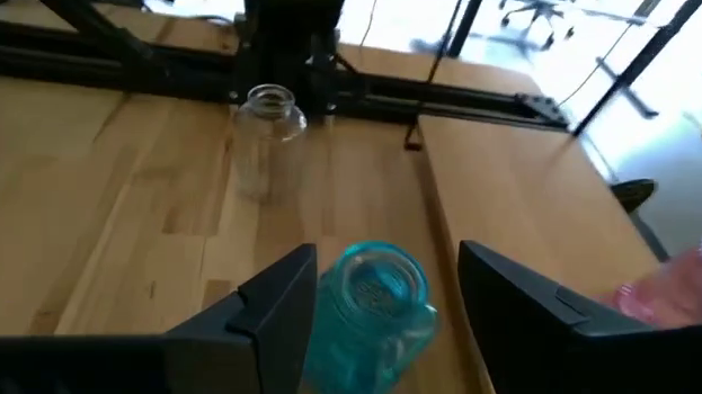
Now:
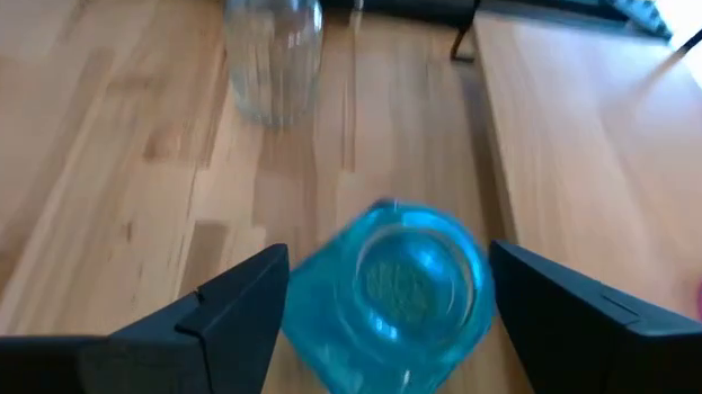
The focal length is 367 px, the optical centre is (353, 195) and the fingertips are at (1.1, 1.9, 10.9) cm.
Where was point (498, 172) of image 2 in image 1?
[444, 230]
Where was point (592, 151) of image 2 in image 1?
[514, 211]
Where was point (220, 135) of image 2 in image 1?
[224, 212]
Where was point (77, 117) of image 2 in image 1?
[110, 201]
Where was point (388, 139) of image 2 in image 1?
[359, 209]
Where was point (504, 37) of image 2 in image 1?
[442, 131]
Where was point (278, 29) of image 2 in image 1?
[275, 134]
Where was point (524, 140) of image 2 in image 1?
[461, 205]
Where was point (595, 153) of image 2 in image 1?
[516, 212]
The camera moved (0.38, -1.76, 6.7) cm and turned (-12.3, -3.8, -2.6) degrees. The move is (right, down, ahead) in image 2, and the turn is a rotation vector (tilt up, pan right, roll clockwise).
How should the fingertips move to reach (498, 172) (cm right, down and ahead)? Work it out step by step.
Same point in image 1: (444, 230)
Lens distortion: small
Without the rotation = (444, 230) rotated by (12.3, 3.8, 2.6) degrees = (471, 156)
Shift in x = 471 − 498 = -27 px
Pixels from centre = 471 − 353 = 118 px
Depth = (focal length × move right − pixels from centre × move ahead) / shift = (367 × 0.38 − 118 × 6.7) / (-27) = (139.46 − 790.6) / (-27) = -651.14 / (-27) = 24.1 cm
Right of the camera = (x − centre x) × depth / focal length = (498 − 353) × 24.1 / 367 = 9.5 cm
Down from the camera = (y − centre y) × depth / focal length = (172 − 195) × 24.1 / 367 = -1.5 cm
From the fingertips = (right, down, depth) − fingertips = (9.5, -1.5, 24.1) − (1.1, 1.9, 10.9) = (8.4, -3.4, 13.2) cm
Would the fingertips close on that exact spot? no
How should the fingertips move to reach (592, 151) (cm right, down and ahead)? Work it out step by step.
Same point in image 1: (514, 211)
Lens distortion: small
Without the rotation = (514, 211) rotated by (12.3, 3.8, 2.6) degrees = (547, 139)
Shift in x = 547 − 592 = -45 px
Pixels from centre = 547 − 353 = 194 px
Depth = (focal length × move right − pixels from centre × move ahead) / shift = (367 × 0.38 − 194 × 6.7) / (-45) = (139.46 − 1299.8) / (-45) = -1160.34 / (-45) = 25.8 cm
Right of the camera ≈ 17.0 cm
Down from the camera ≈ -3.1 cm
From the fingertips = (right, down, depth) − fingertips = (17.0, -3.1, 25.8) − (1.1, 1.9, 10.9) = (15.9, -5.0, 14.9) cm
Would the fingertips close on that exact spot? no
